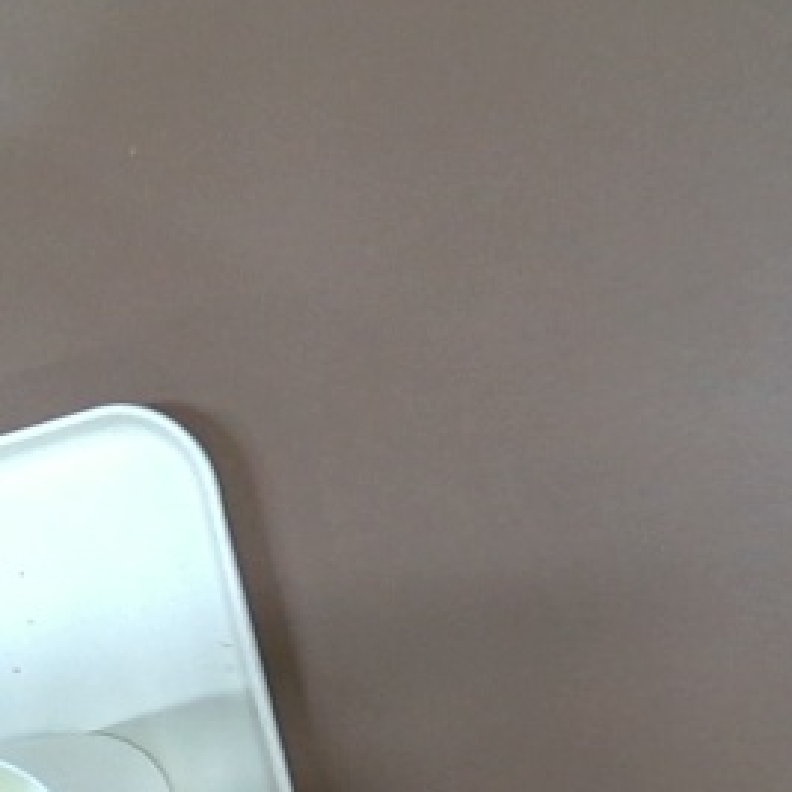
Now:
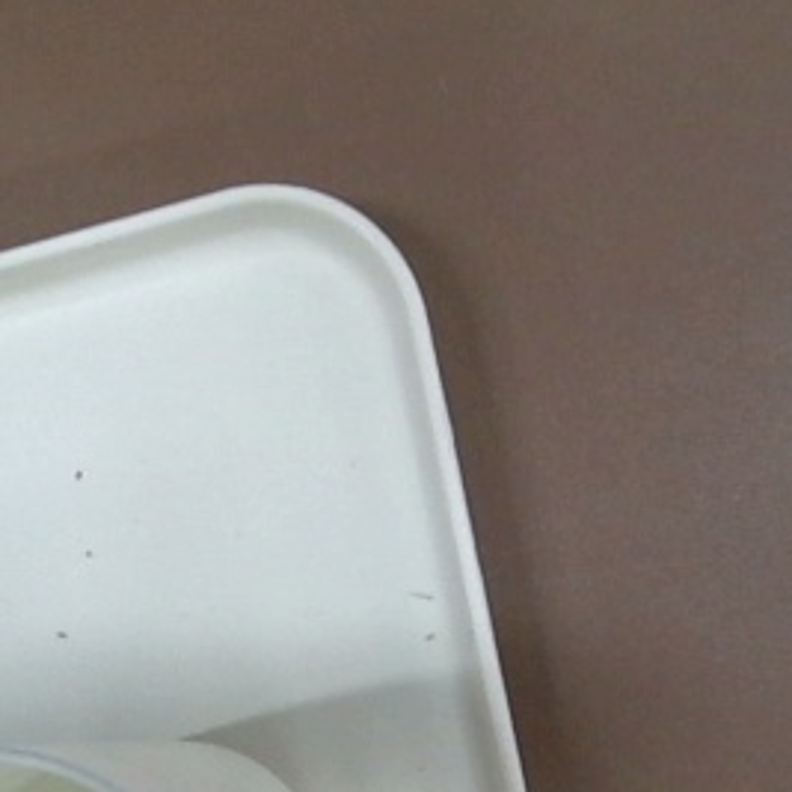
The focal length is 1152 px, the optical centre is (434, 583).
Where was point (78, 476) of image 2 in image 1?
[21, 575]
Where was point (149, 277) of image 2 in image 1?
[56, 454]
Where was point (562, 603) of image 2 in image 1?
[307, 646]
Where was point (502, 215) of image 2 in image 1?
[263, 412]
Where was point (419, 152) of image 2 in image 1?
[213, 374]
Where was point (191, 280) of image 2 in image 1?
[81, 456]
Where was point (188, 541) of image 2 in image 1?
[87, 614]
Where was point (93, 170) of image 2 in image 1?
[20, 386]
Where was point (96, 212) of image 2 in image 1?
[23, 411]
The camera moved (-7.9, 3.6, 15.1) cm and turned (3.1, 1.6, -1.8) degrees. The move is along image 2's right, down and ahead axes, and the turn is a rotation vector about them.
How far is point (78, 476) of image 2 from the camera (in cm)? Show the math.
Match in image 1: (21, 575)
Lens distortion: small
Corrected for the turn = (21, 575) rotated by (-3.1, -1.6, 1.8) degrees = (-17, 624)
Parallax in y = 624 - 476 = 148 px
Pixels from centre = 624 - 583 = 41 px
Depth = (focal length · move down - pixels from centre · move ahead) / parallax = (1152 · 3.6 - 41 · 15.1) / 148 = (4147.2 - 619.1) / 148 = 3528.1 / 148 = 23.8 cm
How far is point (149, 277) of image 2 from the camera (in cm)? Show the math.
Match in image 1: (56, 454)
Lens distortion: small
Corrected for the turn = (56, 454) rotated by (-3.1, -1.6, 1.8) degrees = (25, 504)
Parallax in y = 504 - 277 = 227 px
Pixels from centre = 504 - 583 = -79 px
Depth = (focal length · move down - pixels from centre · move ahead) / parallax = (1152 · 3.6 - (-79) · 15.1) / 227 = (4147.2 - (-1192.9)) / 227 = 5340.1 / 227 = 23.5 cm
